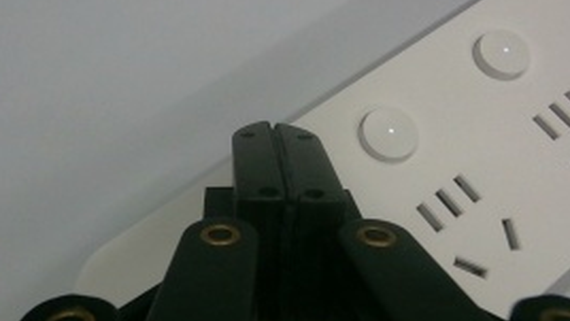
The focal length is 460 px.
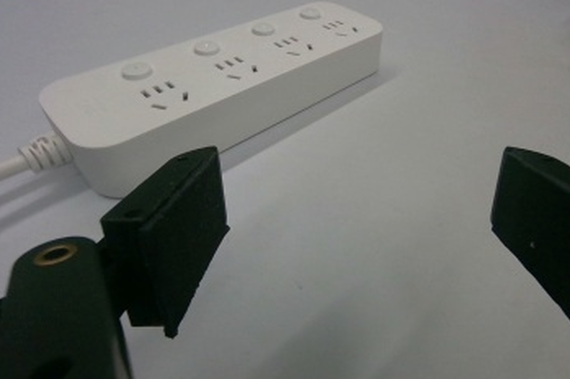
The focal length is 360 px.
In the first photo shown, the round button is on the right.
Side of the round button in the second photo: left.
